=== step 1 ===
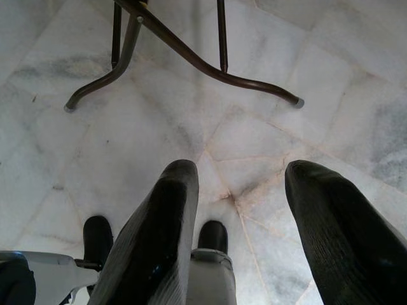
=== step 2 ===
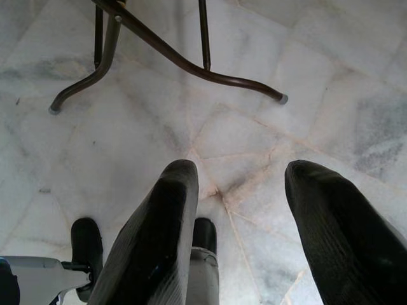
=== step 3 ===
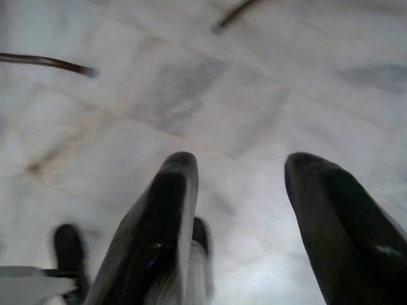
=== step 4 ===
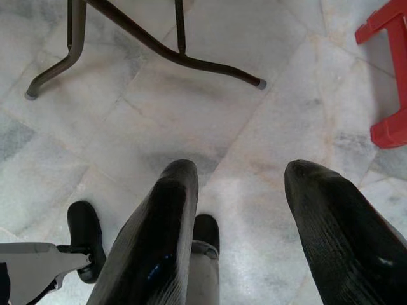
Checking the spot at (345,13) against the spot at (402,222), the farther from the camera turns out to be the spot at (345,13).
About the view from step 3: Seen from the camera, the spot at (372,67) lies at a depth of 0.780 meters.
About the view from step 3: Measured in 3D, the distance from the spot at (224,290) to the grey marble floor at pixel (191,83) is 0.540 meters.
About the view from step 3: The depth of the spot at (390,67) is 0.780 meters.
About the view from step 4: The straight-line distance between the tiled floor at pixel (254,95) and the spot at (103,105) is 0.409 meters.
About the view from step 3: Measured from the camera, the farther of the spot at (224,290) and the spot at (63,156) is the spot at (63,156).
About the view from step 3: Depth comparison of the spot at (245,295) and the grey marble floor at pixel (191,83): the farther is the grey marble floor at pixel (191,83).
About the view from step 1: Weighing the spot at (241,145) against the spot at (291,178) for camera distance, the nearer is the spot at (291,178).
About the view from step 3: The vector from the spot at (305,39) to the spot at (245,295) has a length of 0.742 meters.
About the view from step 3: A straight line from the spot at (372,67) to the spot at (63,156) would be 0.949 meters long.
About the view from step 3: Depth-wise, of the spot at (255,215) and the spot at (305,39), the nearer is the spot at (255,215).
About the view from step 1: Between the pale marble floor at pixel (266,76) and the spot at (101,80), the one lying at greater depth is the pale marble floor at pixel (266,76).
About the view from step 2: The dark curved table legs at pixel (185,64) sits 0.518 meters from the camera.
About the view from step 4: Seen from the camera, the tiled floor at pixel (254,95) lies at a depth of 0.687 meters.
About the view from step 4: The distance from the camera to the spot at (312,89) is 0.688 meters.
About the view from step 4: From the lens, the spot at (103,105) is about 0.692 meters away.
